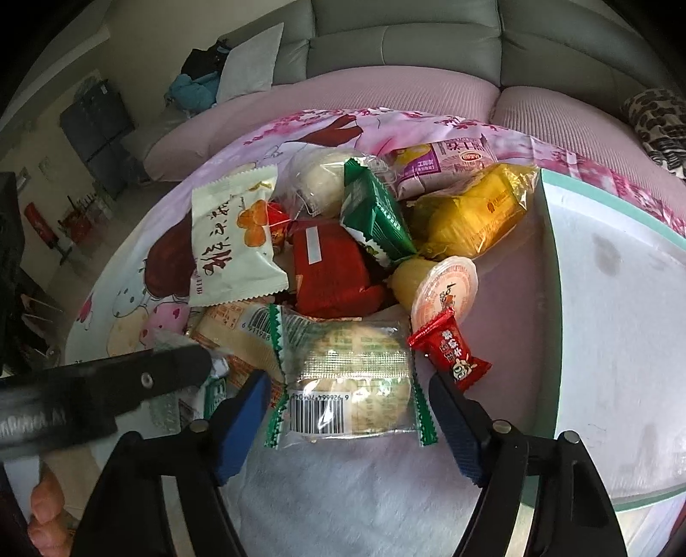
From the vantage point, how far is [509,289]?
0.140 m

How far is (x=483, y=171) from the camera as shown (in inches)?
5.49

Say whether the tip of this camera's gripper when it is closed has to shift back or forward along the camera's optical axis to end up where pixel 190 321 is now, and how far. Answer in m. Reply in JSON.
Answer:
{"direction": "forward", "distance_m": 0.046}

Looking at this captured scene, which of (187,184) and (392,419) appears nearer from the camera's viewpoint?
(392,419)

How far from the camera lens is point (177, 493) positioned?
0.355 ft

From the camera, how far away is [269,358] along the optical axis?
11.6 centimetres

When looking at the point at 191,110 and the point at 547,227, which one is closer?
the point at 547,227

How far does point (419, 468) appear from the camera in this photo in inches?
4.05

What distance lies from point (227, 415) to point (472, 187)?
6.38 inches

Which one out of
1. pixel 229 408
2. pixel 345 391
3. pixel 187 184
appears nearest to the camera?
pixel 229 408

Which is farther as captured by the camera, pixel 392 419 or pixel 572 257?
pixel 572 257

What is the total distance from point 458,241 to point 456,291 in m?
0.027

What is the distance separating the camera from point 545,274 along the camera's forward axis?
0.136 meters

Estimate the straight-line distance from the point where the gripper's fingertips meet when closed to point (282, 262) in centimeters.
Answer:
8.6

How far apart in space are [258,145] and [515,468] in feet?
1.399

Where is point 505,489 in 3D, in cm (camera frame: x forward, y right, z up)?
(4.3, 3.8, -4.5)

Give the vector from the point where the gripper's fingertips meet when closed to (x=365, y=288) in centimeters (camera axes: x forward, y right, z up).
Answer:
(1.0, 0.8, 4.4)

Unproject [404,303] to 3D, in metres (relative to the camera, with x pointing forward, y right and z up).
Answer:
(0.136, 0.030, -0.001)

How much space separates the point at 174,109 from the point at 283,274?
164.2 cm

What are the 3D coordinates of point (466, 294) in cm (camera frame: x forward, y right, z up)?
(13.1, 6.3, 0.4)

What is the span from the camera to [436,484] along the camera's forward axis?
96mm

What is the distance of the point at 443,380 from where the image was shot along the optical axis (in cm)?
9.6

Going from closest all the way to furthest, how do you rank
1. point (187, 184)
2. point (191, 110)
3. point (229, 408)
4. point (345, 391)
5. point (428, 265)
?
point (229, 408)
point (345, 391)
point (428, 265)
point (187, 184)
point (191, 110)

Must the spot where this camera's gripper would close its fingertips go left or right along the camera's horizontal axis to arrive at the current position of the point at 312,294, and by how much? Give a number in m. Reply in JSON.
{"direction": "left", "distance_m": 0.020}

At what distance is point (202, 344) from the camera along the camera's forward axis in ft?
0.415

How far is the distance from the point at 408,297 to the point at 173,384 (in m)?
0.116

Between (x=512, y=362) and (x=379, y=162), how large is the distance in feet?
0.540
